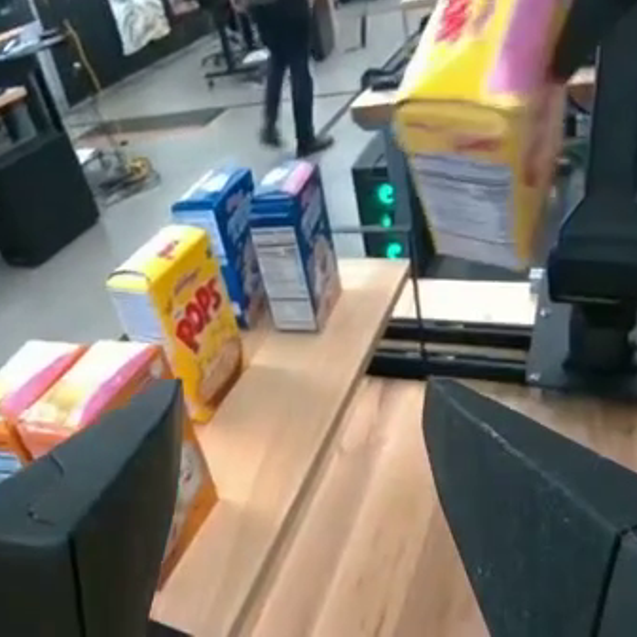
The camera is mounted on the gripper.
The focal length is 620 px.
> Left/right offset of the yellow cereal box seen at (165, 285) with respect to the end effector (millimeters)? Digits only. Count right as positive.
-70
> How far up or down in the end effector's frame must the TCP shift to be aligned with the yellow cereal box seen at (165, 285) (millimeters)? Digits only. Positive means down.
72
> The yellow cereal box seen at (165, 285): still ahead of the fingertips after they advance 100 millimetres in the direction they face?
yep
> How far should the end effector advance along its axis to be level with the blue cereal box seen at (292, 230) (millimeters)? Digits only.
351
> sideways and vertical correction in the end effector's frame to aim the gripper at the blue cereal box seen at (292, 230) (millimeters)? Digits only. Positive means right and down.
16, 51
